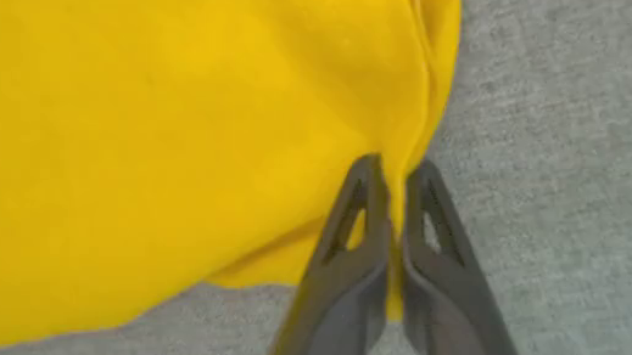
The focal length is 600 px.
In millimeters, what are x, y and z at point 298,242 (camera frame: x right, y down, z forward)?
(-3, 12, 116)

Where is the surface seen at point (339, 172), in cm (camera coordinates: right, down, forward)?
(0.4, -0.1, 10.7)

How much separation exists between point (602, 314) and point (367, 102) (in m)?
0.055

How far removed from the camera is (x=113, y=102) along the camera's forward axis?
117 mm

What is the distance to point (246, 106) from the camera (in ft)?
0.358

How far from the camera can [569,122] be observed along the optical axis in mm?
92

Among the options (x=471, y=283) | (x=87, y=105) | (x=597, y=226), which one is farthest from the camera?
(x=87, y=105)

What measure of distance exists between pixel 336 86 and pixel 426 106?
0.053ft

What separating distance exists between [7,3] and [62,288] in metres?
0.059

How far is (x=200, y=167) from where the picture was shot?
115mm

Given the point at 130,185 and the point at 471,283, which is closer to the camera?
the point at 471,283

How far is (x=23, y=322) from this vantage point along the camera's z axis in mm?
140

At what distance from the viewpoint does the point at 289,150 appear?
0.109 meters

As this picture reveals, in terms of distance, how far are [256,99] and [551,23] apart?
0.052 metres

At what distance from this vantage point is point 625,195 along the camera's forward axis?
9.4 centimetres

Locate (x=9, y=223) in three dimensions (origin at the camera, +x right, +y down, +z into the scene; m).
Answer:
(-0.063, 0.009, 0.131)

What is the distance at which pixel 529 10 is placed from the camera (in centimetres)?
8.9

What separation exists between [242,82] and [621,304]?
0.076m

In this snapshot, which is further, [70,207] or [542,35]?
[70,207]

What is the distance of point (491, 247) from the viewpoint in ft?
0.341

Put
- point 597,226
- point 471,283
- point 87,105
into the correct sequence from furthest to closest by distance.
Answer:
point 87,105 → point 597,226 → point 471,283

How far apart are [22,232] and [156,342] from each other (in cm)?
3.6

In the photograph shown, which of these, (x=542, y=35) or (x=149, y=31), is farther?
(x=149, y=31)
